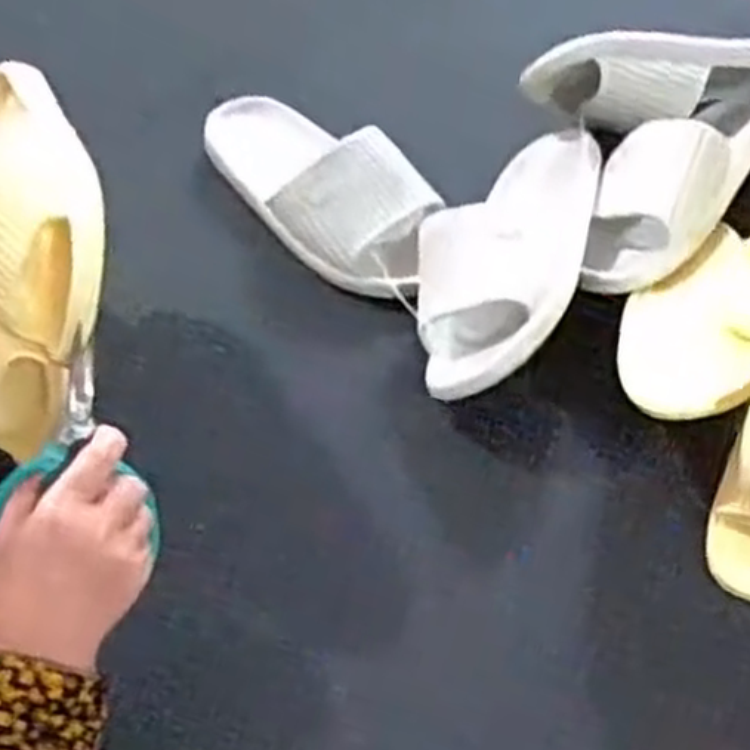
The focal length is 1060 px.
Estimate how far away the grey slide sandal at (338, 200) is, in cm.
85.2
